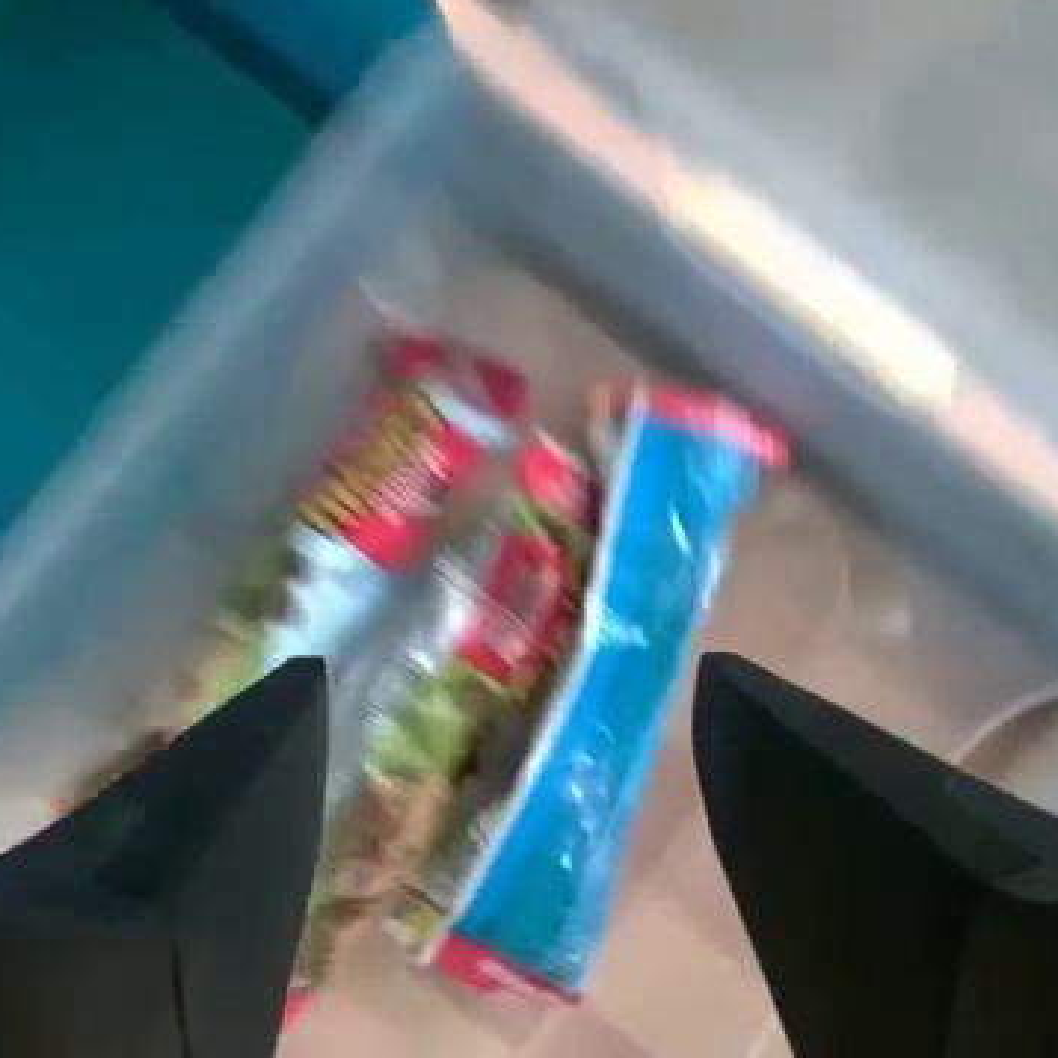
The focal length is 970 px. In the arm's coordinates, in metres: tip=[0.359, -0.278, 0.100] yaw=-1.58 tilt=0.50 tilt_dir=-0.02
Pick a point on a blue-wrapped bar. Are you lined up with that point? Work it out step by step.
Blue-wrapped bar: at (600, 680)
Spot straight below the gripper: (481, 676)
Offset right in the image ≈ 0.022 m
Offset up in the image ≈ -0.001 m
Image right, in the arm's axes = (cos(yaw), sin(yaw)) = (cos(-1.58), sin(-1.58)) = (-0.009, -1.000)
Image up, in the arm's axes = (-sin(yaw), cos(yaw)) = (1.000, -0.009)
Move = offset right * image right + offset up * image up = 0.022 * (-0.009, -1.000) + (-0.001) * (1.000, -0.009) = (-0.001, -0.022) m
Target = tip + move = (0.359, -0.278) + (-0.001, -0.022) = (0.358, -0.300) m
Distance to move = sqrt((-0.001)^2 + (-0.022)^2) = 0.022 m
Lined up (within 0.02 m)? 0.022 >= 0.02, so no
